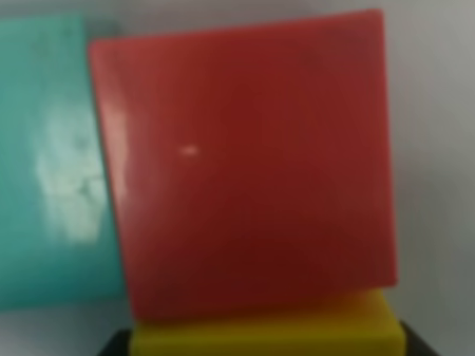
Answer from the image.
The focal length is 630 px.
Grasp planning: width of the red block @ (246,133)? about 4.1 centimeters
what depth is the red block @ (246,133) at about 9.3 centimeters
